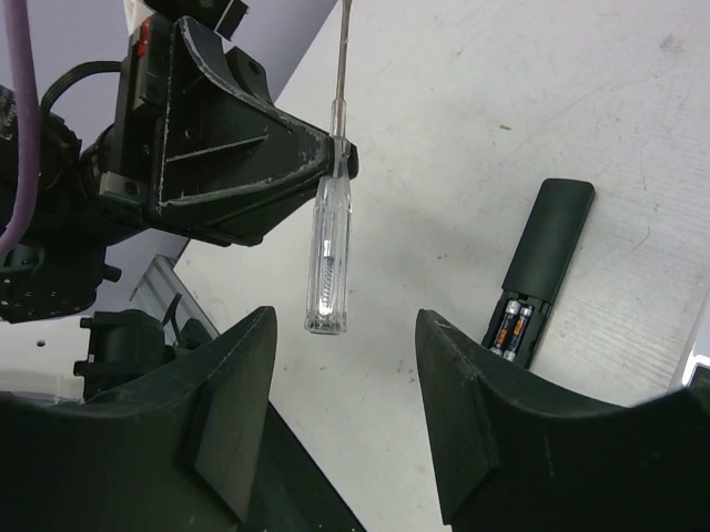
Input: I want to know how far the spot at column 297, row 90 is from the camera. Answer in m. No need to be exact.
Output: 0.64 m
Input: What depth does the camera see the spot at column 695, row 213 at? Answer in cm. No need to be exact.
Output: 28 cm
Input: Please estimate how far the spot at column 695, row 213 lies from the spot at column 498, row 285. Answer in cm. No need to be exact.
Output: 13 cm
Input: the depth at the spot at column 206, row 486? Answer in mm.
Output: 80 mm
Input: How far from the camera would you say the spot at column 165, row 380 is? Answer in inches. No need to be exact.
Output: 3 in
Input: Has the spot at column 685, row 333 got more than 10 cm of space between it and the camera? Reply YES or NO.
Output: YES
